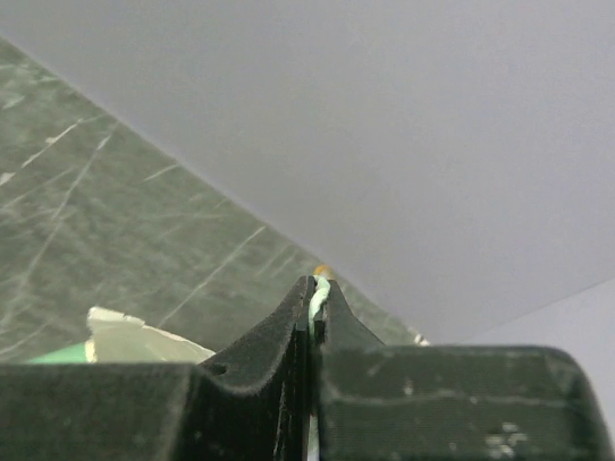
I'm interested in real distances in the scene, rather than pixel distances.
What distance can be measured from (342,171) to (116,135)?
29.7 centimetres

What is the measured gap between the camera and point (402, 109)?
0.502 metres

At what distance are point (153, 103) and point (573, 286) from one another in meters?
0.620

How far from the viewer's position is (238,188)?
64.8cm

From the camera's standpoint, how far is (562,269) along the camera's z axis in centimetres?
58.8

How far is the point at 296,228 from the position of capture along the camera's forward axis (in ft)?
2.208

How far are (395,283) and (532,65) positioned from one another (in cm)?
37.8

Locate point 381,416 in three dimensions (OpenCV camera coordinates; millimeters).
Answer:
(6, 16, 38)

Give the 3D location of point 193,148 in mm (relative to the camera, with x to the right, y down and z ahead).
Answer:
(-155, -111, 619)

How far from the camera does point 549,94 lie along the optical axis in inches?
17.53

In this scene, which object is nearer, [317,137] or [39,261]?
[39,261]

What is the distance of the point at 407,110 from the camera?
50.1 cm

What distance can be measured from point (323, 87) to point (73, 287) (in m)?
0.342

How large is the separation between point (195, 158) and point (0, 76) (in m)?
0.235

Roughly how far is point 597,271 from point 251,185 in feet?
1.602

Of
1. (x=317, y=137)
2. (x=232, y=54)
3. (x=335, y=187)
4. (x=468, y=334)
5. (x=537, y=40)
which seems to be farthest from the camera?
(x=468, y=334)

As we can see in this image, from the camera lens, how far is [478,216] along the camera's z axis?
0.572 meters

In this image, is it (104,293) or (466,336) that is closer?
(104,293)

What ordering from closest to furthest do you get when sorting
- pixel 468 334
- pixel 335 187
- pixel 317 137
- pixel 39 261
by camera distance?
pixel 39 261
pixel 317 137
pixel 335 187
pixel 468 334

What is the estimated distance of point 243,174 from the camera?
630 millimetres

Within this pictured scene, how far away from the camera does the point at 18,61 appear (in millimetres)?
561

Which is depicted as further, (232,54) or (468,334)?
(468,334)

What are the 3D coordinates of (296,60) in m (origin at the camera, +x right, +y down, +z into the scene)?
(-0.012, -0.189, 0.497)
